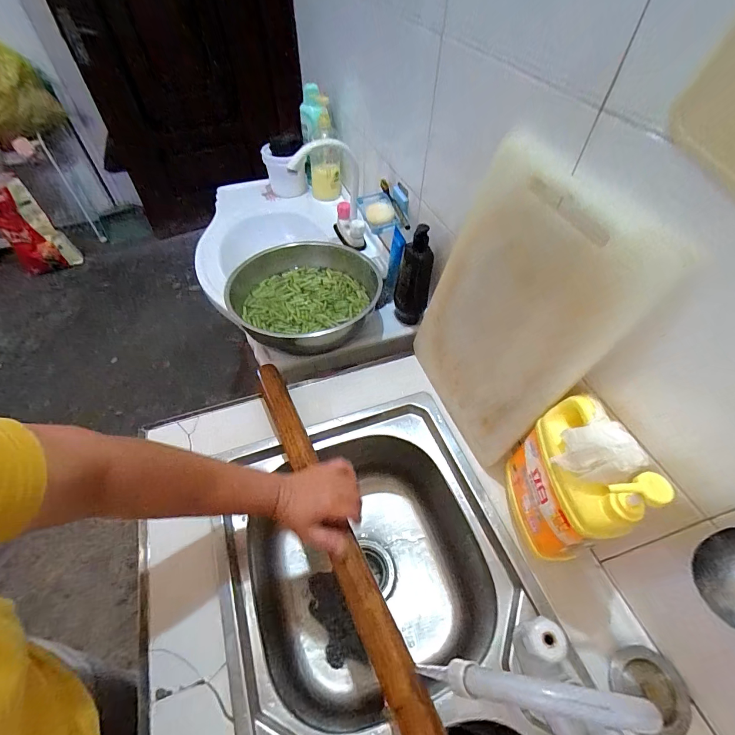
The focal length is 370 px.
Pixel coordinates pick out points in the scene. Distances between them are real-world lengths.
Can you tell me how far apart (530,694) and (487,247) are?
478 millimetres

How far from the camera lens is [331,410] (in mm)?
665

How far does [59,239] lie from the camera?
1.92 meters

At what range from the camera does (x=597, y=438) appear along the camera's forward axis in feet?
1.23

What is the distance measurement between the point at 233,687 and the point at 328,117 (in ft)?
3.93

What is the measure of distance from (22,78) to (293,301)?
1801mm

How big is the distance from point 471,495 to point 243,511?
352mm

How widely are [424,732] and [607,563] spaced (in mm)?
325

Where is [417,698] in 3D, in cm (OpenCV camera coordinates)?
(5.3, 35.1, 39.4)

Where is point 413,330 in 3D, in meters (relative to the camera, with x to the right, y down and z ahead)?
(0.102, -0.081, 0.816)

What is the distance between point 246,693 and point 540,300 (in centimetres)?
57.3

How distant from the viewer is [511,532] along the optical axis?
538mm

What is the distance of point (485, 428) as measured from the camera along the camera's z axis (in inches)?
23.18

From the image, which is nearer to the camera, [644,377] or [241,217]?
[644,377]

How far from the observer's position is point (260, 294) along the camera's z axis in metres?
0.83

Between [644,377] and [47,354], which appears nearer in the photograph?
[644,377]

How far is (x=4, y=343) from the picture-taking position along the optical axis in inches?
72.83

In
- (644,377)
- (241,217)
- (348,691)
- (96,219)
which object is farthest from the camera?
(96,219)

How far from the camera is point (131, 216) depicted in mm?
2170

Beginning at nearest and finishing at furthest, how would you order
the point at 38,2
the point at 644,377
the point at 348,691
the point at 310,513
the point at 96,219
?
the point at 644,377 → the point at 310,513 → the point at 348,691 → the point at 38,2 → the point at 96,219

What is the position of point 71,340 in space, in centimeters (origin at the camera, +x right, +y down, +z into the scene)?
(-149.2, -13.5, 186.7)

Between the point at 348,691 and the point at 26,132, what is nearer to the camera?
the point at 348,691

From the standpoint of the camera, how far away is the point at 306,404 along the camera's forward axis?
668mm
